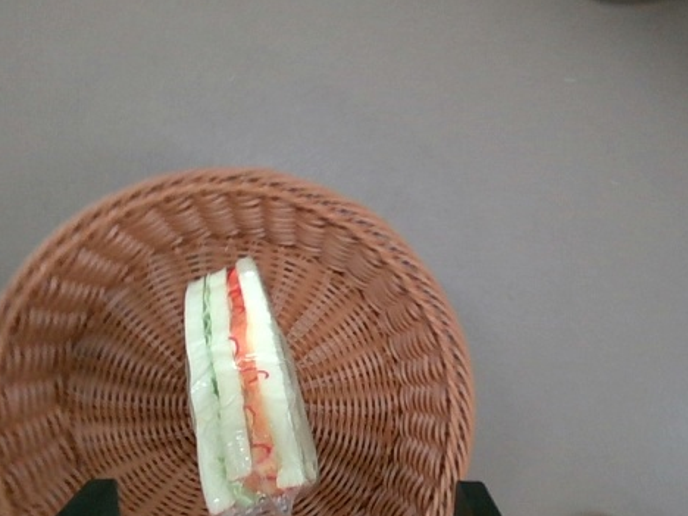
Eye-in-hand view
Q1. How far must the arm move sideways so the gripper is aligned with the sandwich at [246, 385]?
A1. Left by 32 millimetres

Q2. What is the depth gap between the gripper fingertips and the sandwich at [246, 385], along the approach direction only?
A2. Approx. 129 millimetres

